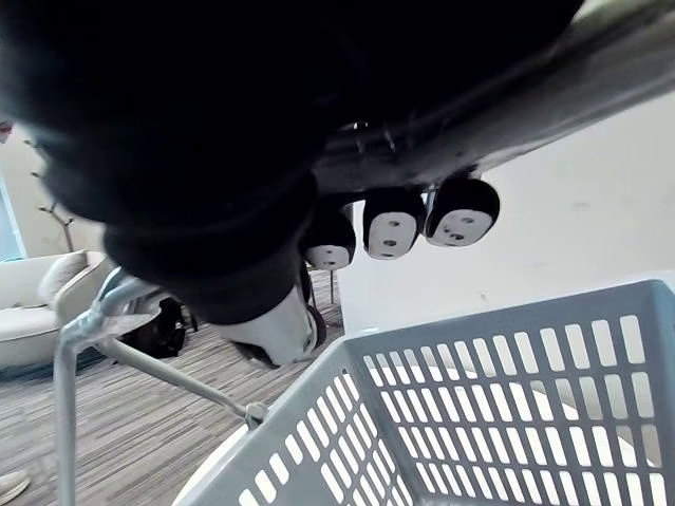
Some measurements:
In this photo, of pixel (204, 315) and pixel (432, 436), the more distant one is pixel (432, 436).
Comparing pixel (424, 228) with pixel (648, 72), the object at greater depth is pixel (424, 228).
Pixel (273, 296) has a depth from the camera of 7.9 centimeters.
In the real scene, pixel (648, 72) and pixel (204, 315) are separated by 10.2 centimeters, point to point.
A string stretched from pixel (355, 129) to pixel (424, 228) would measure 5.0 centimeters.
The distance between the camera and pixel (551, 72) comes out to 6.3 centimeters.
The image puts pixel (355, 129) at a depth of 7.6 centimeters.
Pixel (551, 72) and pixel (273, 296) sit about 7.4 centimeters from each other.
